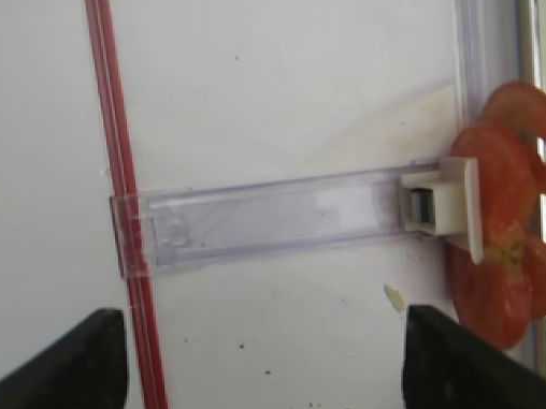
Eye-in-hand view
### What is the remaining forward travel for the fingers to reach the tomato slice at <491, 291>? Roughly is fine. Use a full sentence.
Depth-wise, along the approach, the tomato slice at <491, 291> lies in front of the fingers by 8 centimeters.

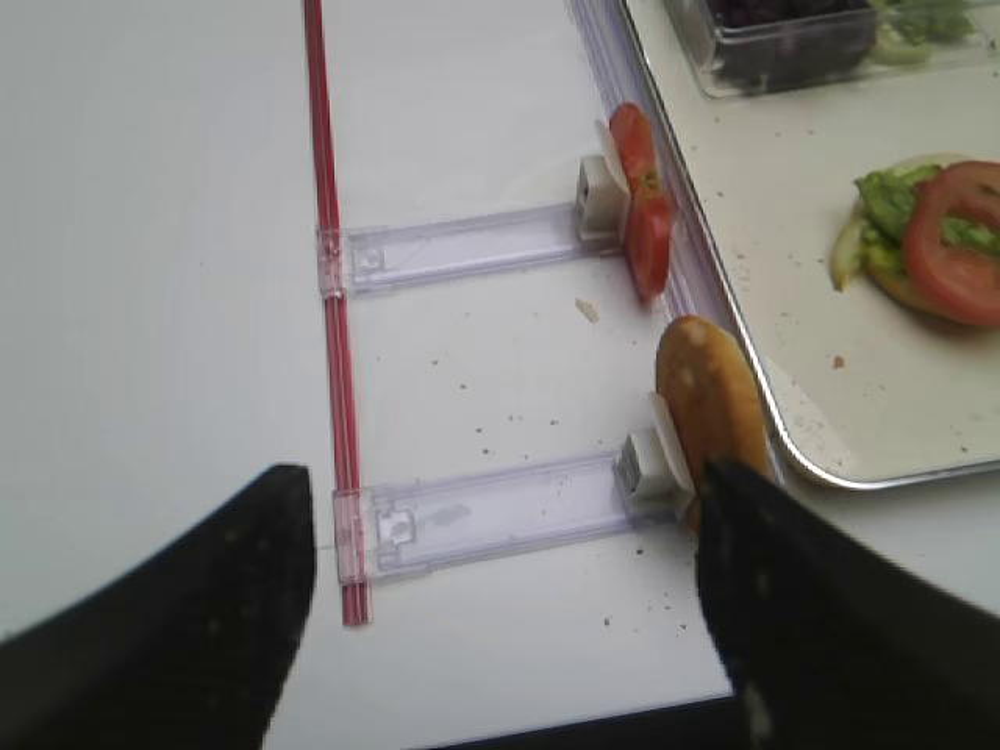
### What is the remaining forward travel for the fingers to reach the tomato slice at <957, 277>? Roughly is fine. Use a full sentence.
Depth-wise, along the approach, the tomato slice at <957, 277> lies in front of the fingers by 23 centimeters.

